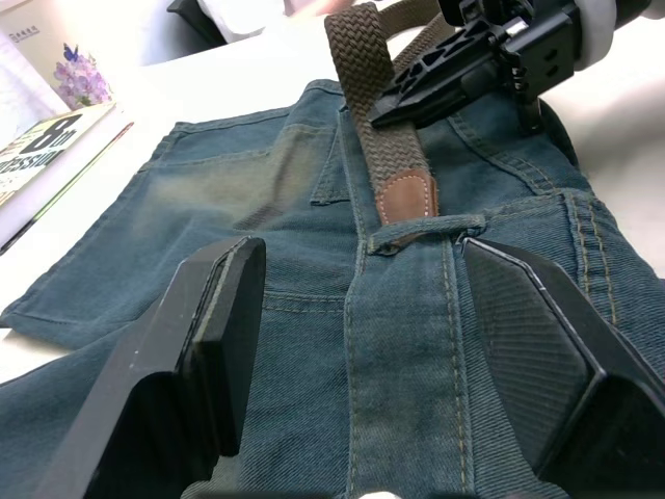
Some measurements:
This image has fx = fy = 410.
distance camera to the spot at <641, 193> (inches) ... 7.3
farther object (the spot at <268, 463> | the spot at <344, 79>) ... spot at <344, 79>
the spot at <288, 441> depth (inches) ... 5.8
